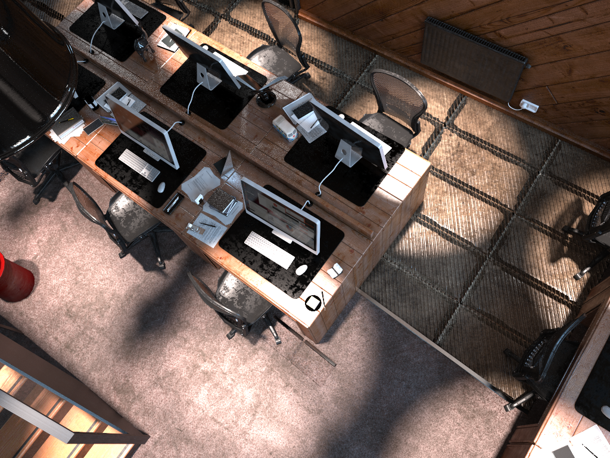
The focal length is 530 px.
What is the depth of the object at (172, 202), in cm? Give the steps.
Edges: (181, 194), (165, 213)
Real span: about 21.6 cm
Apparent span = sqrt((181 - 165)^2 + (213 - 194)^2) = 25 px
Distance = focal length * real span / apparent span = 530 * 21.6 / 25 = 457.9 cm
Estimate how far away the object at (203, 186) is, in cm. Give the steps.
Edges: (187, 195), (214, 175)
Real span: about 30.0 cm
Apparent span = sqrt((214 - 187)^2 + (195 - 175)^2) = 34 px
Distance = focal length * real span / apparent span = 530 * 30.0 / 34 = 467.6 cm
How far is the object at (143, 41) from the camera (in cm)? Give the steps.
Edges: (139, 21), (153, 57)
Real span: about 37.3 cm
Apparent span = sqrt((153 - 139)^2 + (57 - 21)^2) = 39 px
Distance = focal length * real span / apparent span = 530 * 37.3 / 39 = 506.9 cm
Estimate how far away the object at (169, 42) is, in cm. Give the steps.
Edges: (180, 25), (166, 49)
Real span: about 27.5 cm
Apparent span = sqrt((180 - 166)^2 + (49 - 25)^2) = 28 px
Distance = focal length * real span / apparent span = 530 * 27.5 / 28 = 520.5 cm
